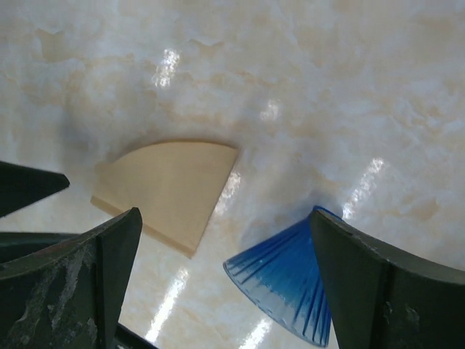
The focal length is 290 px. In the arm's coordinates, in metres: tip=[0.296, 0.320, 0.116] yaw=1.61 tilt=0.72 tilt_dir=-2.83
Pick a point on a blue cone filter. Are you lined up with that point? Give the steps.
Blue cone filter: at (277, 273)
Going straight down, the gripper lands at: (253, 178)
Gap right in the image ≈ 0.025 m
Gap up in the image ≈ -0.063 m
Image right, in the arm's axes = (cos(yaw), sin(yaw)) = (cos(1.61), sin(1.61)) = (-0.039, 0.999)
Image up, in the arm's axes = (-sin(yaw), cos(yaw)) = (-0.999, -0.039)
Move = gap right * image right + gap up * image up = 0.025 * (-0.039, 0.999) + (-0.063) * (-0.999, -0.039) = (0.062, 0.027) m
New position = tip + move = (0.296, 0.320) + (0.062, 0.027) = (0.358, 0.347) m
Length of the move = sqrt(0.062^2 + 0.027^2) = 0.068 m
Lined up (within 0.02 m)? 0.068 >= 0.02, so no
